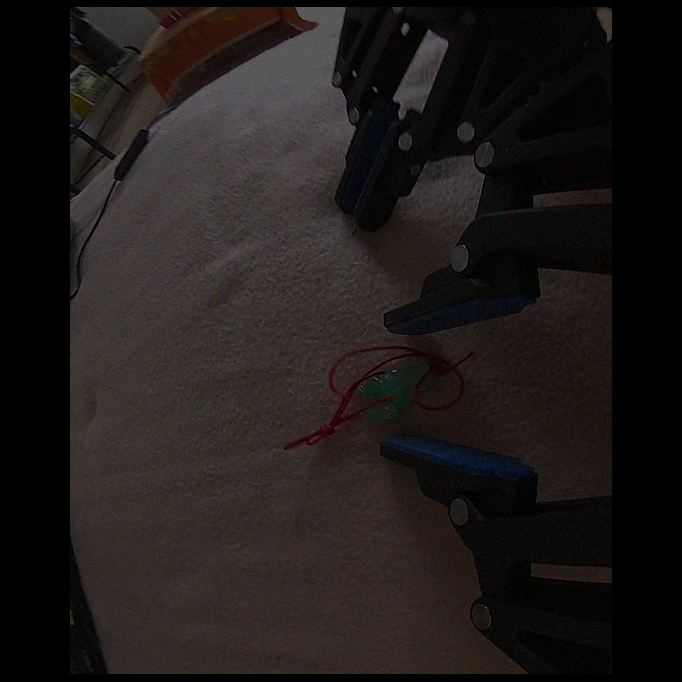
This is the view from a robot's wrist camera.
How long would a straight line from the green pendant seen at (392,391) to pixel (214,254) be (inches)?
5.1
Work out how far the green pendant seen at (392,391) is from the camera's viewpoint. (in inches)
4.9
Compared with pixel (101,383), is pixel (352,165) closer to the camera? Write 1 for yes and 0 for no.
1
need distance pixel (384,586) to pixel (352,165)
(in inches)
6.7
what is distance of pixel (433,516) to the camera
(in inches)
4.1
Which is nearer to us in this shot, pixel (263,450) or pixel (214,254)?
pixel (263,450)
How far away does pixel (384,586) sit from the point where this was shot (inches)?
4.0
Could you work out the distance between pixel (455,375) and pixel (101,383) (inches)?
8.6
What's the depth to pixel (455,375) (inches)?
4.7
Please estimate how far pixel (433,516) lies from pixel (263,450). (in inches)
2.9
